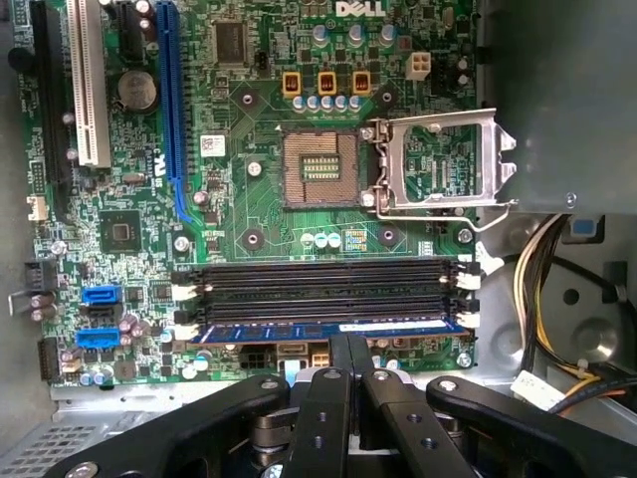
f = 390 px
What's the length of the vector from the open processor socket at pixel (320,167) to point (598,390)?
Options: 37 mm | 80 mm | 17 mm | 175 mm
175 mm
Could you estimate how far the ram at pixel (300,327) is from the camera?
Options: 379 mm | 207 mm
207 mm
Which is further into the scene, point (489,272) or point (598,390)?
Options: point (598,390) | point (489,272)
point (489,272)
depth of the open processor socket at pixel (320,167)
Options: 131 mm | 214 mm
214 mm
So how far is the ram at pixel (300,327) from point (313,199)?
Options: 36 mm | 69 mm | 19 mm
69 mm
